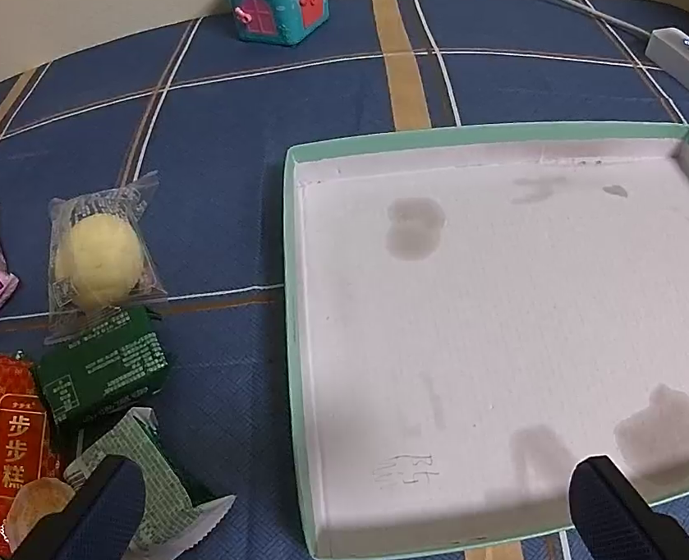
[INFO] farther of the surface at <585, 66> and the surface at <556, 297>: surface at <585, 66>
[INFO] far object the surface at <669, 448> vs the surface at <8, 250>: surface at <8, 250>
[INFO] viewer distance to the surface at <486, 449> (m): 0.21
[INFO] spatial distance the surface at <486, 449> to the surface at <585, 66> (m): 0.35
[INFO] distance from camera to the surface at <257, 70> (m): 0.41
[INFO] camera-to-surface at <476, 112> distance (m): 0.35
